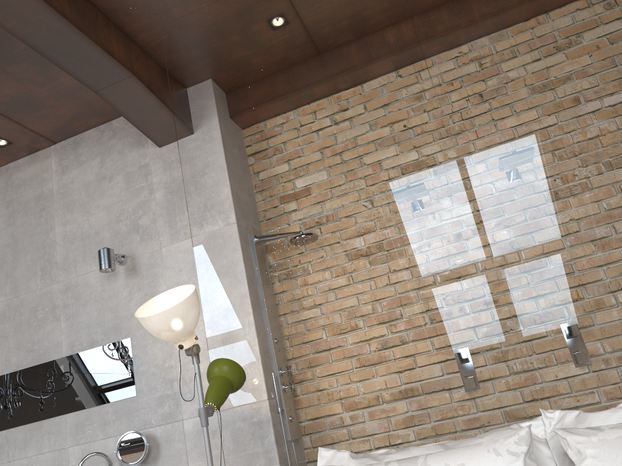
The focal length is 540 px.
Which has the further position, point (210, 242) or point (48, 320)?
point (48, 320)

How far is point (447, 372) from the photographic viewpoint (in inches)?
89.2

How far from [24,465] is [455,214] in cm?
325

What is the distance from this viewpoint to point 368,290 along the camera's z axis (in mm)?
2464

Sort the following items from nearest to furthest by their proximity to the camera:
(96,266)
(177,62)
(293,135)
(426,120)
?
(426,120) < (293,135) < (177,62) < (96,266)

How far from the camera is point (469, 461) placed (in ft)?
5.51

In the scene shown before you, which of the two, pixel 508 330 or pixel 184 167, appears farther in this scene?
pixel 184 167

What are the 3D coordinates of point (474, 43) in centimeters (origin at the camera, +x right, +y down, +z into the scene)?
(79, -91, 260)

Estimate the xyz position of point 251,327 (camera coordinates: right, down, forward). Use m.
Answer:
(-0.29, 0.46, 2.61)

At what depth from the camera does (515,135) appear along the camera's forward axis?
2.42m

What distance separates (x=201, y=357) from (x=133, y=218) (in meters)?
1.14

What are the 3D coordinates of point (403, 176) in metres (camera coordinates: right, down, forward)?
(0.44, -0.27, 2.55)

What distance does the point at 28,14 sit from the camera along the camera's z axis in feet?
8.69

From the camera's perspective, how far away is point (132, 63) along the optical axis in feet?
10.7

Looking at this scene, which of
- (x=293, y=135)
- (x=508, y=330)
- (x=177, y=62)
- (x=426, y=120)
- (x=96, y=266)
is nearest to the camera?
(x=508, y=330)

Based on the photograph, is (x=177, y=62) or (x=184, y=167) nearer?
(x=184, y=167)

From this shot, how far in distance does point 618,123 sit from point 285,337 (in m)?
1.74

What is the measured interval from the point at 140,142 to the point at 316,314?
85.9 inches

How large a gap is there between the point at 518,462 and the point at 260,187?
68.0 inches

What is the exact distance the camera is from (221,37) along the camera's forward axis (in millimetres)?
3124

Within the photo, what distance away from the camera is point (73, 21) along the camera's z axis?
9.12 feet

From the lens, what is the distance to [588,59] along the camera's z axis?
2399mm

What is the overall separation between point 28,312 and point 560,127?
12.0ft
